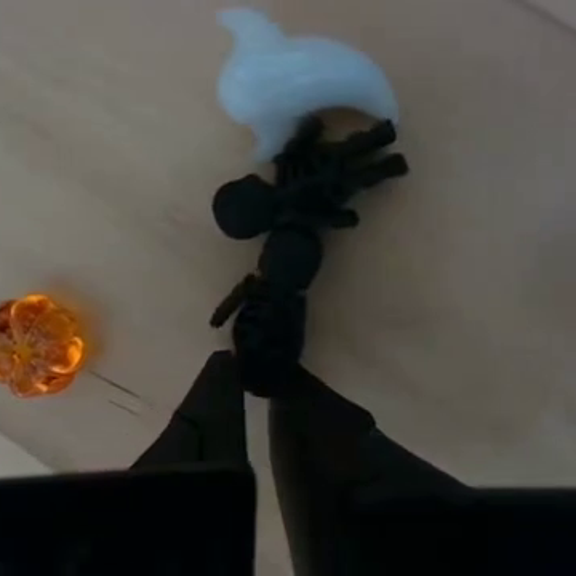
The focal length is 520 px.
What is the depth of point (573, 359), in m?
0.098
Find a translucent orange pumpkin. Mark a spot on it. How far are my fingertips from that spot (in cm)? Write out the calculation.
Where the fingertips would meet: pixel (283, 383), depth ≈ 11.0 cm
Translucent orange pumpkin: pixel (31, 338), depth ≈ 11.4 cm
Ahead = object depth - fingertip depth = 11.4 - 11.0 = 0.4 cm
Right of the fingertips ≈ -5.5 cm
Down from the fingertips ≈ -0.9 cm
Distance = √(ahead² + right² + down²) = √(0.4² + (-5.5)² + (-0.9)²) = 5.6 cm
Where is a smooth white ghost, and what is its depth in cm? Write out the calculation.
Location: (290, 77)
Edges: (219, 93), (360, 52)
Size in the image = √((360 - 219)² + (93 - 52)²) = 147 px
Actual size ≈ 2.7 cm
Distance = focal length · actual size / size in the image = 520 · 2.7 / 147 = 9.6 cm
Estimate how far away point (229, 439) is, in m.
0.069
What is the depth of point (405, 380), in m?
0.106
